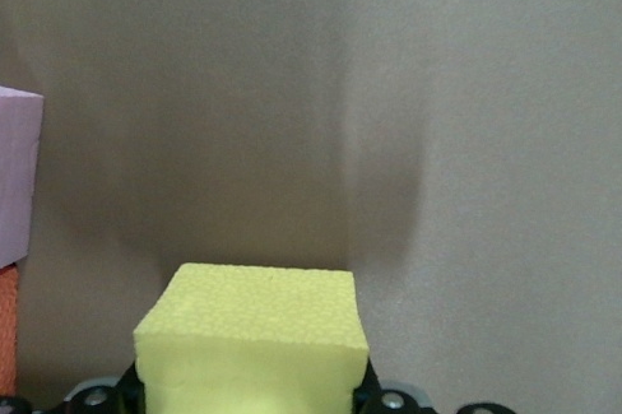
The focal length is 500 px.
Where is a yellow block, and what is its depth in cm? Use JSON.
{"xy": [253, 352], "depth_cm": 11.8}
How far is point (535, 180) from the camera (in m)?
0.171
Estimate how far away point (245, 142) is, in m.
0.176
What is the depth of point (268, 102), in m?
0.173
